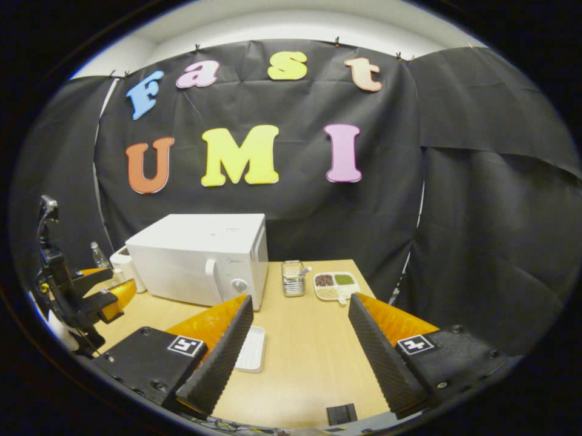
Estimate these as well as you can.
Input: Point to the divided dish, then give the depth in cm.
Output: <336, 284>, 64.1 centimeters
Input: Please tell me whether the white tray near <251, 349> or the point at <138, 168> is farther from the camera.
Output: the point at <138, 168>
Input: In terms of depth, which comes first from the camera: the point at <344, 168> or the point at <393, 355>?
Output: the point at <393, 355>
